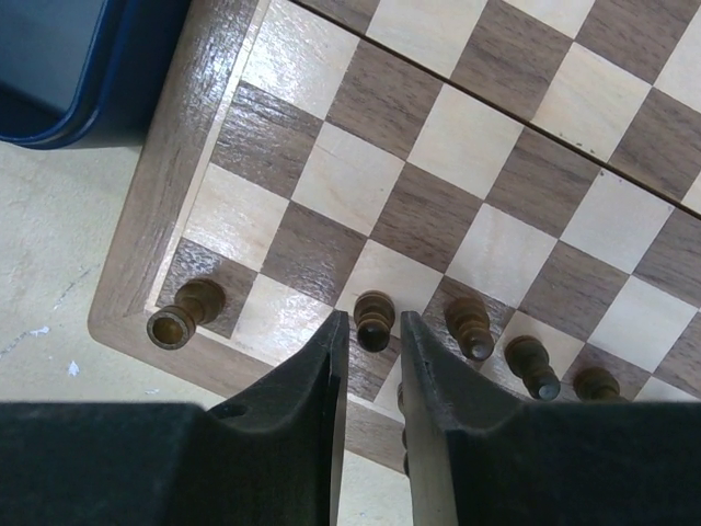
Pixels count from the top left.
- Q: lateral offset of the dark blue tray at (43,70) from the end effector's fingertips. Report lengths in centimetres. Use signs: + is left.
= 12.5
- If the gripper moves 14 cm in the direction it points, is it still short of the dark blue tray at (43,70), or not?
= no
